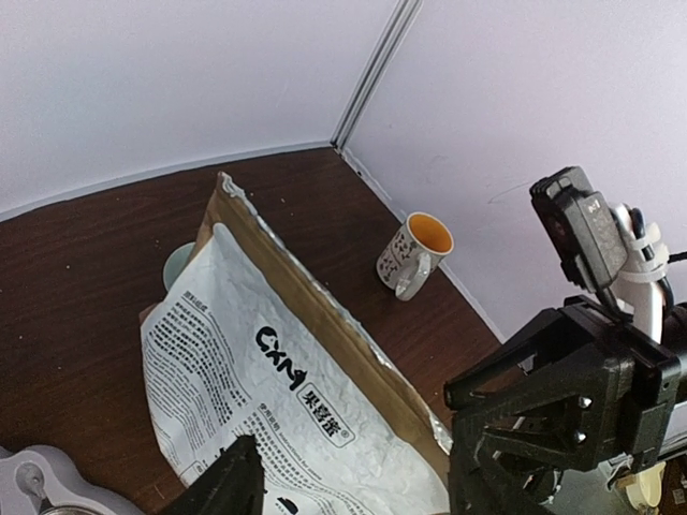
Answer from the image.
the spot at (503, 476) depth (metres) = 0.067
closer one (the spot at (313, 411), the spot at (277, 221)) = spot at (313, 411)
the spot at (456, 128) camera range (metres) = 0.660
